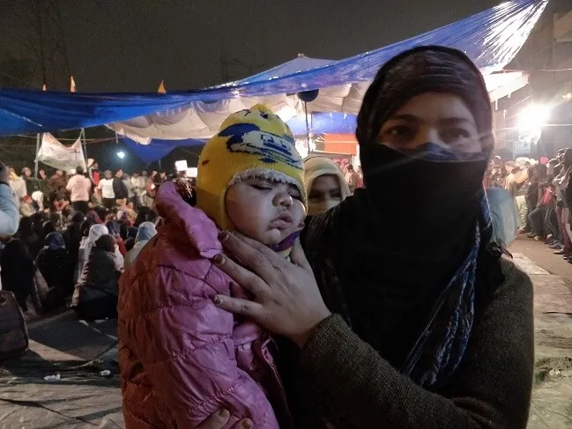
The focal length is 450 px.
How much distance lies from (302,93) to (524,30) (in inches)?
97.4

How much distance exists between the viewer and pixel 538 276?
7879mm

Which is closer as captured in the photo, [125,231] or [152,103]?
[152,103]

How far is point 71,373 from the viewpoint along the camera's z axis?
4.48 metres

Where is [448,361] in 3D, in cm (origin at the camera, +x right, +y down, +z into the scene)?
(37, 34, 103)

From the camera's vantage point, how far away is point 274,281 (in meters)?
1.04

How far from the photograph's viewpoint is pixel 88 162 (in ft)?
44.7

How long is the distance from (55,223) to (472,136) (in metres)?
8.86

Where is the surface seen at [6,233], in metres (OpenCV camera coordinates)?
(-2.33, 0.16, 3.72)

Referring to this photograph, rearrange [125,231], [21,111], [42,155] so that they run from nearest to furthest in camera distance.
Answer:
[21,111] → [125,231] → [42,155]

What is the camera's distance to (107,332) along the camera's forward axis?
5.62 meters

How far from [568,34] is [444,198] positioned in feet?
70.6

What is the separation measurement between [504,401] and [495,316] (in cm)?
18

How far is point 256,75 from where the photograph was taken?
648 centimetres

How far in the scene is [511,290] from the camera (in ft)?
3.46

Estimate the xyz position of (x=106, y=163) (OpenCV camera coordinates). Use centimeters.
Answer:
(-1152, -328, 2864)

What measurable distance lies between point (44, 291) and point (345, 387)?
6.80m

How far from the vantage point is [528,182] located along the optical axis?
1277cm

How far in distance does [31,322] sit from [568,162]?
9.76 meters

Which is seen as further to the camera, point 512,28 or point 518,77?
point 518,77

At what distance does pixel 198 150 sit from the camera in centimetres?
2347

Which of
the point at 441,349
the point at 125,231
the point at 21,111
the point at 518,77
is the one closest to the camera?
the point at 441,349

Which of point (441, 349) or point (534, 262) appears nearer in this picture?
point (441, 349)
